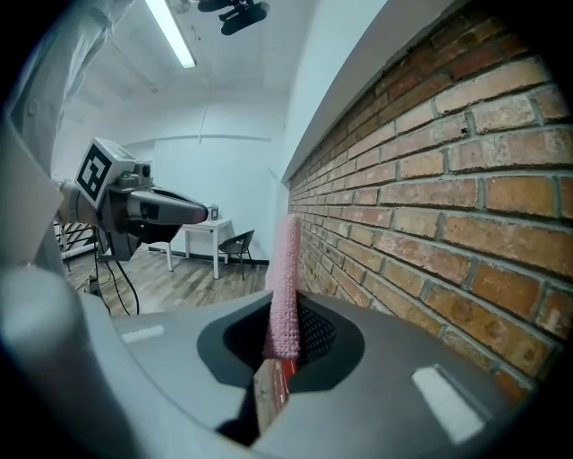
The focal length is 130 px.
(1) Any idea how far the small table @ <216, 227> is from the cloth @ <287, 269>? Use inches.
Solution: about 67.0 inches
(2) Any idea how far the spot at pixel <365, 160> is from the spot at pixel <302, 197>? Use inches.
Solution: about 32.3 inches
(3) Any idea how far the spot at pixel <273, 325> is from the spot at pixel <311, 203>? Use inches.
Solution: about 34.9 inches
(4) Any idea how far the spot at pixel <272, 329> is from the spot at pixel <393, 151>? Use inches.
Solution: about 16.5 inches
